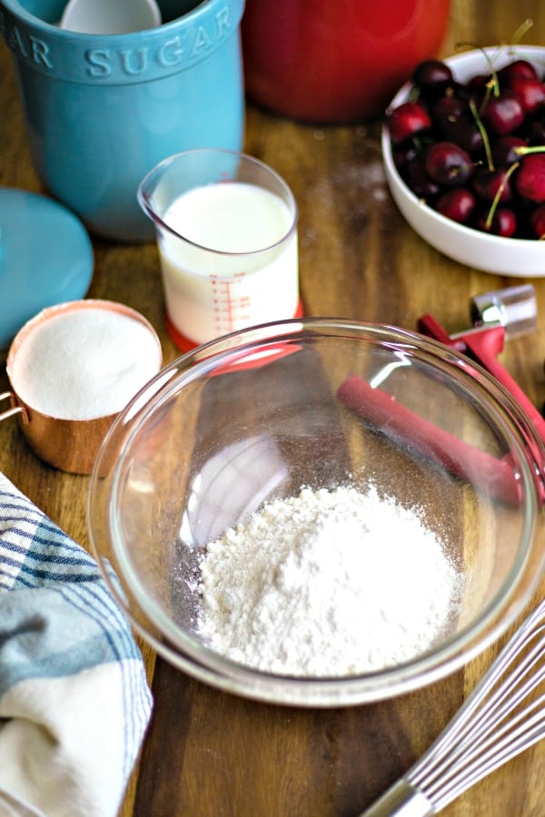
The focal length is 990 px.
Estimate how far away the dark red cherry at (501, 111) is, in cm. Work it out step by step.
Endpoints: (503, 93), (503, 136)
True size ≈ 3.8 cm
Size in the image = 136 - 93 = 43 px
Distance from the camera = focal length · true size / size in the image = 990 · 3.8 / 43 = 87.5 cm
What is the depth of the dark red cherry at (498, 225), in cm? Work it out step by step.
Endpoints: (477, 223), (517, 223)
True size ≈ 3.5 cm
Size in the image = 517 - 477 = 40 px
Distance from the camera = focal length · true size / size in the image = 990 · 3.5 / 40 = 86.6 cm
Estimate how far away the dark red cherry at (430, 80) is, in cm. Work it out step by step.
Endpoints: (411, 78), (453, 78)
True size ≈ 3.9 cm
Size in the image = 453 - 411 = 42 px
Distance from the camera = focal length · true size / size in the image = 990 · 3.9 / 42 = 91.9 cm
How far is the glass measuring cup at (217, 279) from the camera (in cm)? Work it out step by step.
Endpoints: (203, 148), (246, 328)
True size ≈ 15.7 cm
Size in the image = √((246 - 203)² + (328 - 148)²) = 185 px
Distance from the camera = focal length · true size / size in the image = 990 · 15.7 / 185 = 84.0 cm
